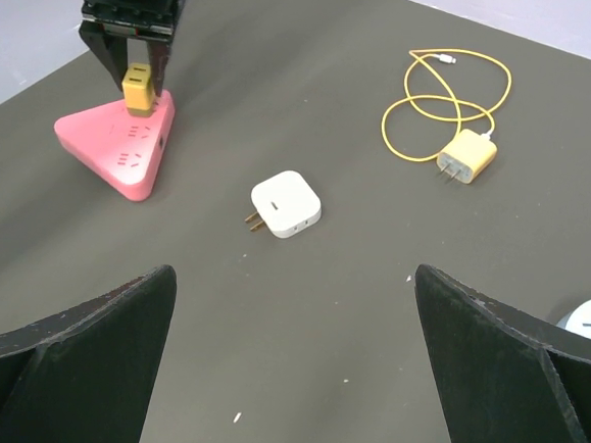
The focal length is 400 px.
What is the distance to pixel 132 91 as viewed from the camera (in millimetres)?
433

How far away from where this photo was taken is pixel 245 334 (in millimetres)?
349

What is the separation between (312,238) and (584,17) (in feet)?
1.428

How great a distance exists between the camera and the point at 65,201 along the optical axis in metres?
0.454

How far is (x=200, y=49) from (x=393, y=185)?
368 millimetres

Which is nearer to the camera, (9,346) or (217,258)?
(9,346)

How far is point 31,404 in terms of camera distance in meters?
0.070

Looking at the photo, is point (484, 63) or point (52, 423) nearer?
point (52, 423)

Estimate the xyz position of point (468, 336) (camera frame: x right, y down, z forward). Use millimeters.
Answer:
(45, 30, 103)

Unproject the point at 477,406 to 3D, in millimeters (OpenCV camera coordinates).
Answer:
(45, 46, 97)

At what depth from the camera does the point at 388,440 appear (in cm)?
29.3

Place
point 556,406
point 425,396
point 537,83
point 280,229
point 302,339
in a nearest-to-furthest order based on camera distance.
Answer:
point 556,406
point 425,396
point 302,339
point 280,229
point 537,83

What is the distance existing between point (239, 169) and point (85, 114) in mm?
186

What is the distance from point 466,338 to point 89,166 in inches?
17.85

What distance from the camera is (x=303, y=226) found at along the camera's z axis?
0.397 metres

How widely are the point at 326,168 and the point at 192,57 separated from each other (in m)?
0.294

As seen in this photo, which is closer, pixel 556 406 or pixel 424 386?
pixel 556 406

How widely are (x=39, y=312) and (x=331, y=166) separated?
0.324 m

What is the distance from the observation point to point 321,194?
1.384 feet

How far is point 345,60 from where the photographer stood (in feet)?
1.772

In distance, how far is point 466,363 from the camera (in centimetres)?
10.3

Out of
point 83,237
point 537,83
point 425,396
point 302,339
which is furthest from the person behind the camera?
point 537,83

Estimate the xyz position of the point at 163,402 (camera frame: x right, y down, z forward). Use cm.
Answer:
(-10.7, 14.7, 32.5)
